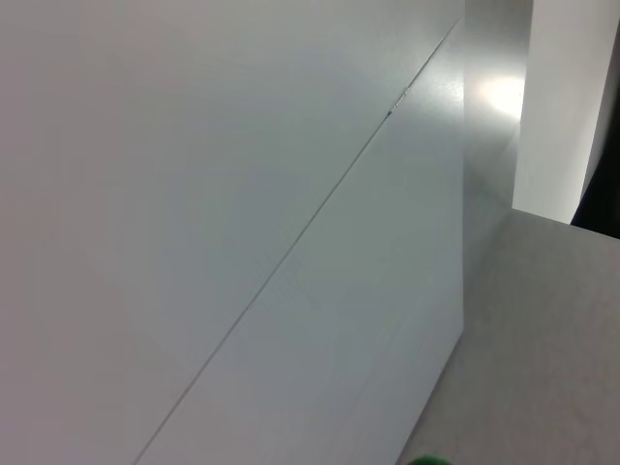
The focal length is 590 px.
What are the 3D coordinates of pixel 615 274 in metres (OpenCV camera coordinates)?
(0.692, 0.088, 1.323)

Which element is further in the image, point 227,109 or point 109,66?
point 227,109

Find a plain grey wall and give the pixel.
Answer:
(241, 223)

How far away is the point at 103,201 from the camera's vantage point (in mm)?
354

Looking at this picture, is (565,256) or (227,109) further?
(565,256)

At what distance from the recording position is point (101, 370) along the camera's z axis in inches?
15.35

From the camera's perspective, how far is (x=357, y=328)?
0.760 meters

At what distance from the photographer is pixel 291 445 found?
2.249 feet

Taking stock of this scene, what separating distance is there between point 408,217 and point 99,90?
533mm

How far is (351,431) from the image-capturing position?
86.0 centimetres

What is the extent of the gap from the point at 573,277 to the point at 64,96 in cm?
127.5

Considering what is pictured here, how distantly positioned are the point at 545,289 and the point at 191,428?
3.464 ft

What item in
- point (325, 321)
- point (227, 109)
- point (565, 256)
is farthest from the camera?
point (565, 256)

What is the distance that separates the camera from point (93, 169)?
0.342 m

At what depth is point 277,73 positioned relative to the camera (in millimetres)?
461

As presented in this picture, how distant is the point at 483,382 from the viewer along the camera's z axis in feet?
4.064

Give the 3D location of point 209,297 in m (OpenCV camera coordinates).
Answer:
(-0.074, 0.050, 0.467)

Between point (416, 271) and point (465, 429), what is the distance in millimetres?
469
